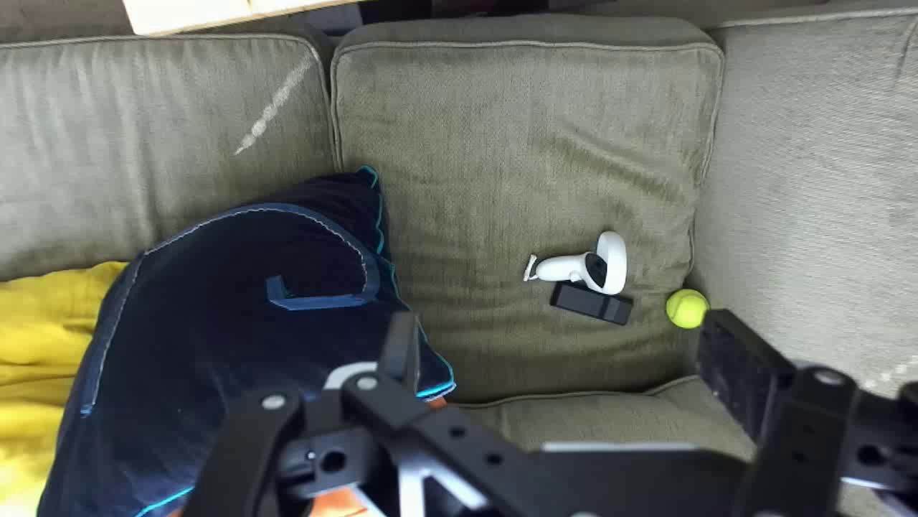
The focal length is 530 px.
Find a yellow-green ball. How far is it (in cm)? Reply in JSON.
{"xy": [688, 308], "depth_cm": 83.2}
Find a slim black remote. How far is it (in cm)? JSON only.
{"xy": [592, 302], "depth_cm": 83.6}
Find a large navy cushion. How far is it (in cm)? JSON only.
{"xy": [221, 324], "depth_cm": 49.2}
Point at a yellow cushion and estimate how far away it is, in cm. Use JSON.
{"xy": [57, 359], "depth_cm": 69.8}
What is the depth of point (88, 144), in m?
0.726
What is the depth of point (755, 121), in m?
0.711
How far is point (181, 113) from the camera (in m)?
0.722
